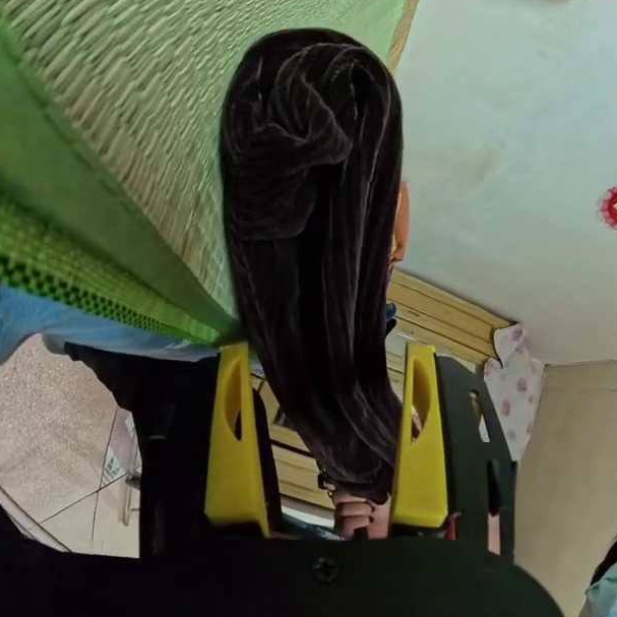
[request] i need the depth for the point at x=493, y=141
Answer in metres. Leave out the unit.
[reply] 0.84
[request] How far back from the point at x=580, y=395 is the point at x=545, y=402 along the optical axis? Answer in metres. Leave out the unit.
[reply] 0.39
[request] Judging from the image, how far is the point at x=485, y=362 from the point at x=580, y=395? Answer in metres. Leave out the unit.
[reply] 1.18
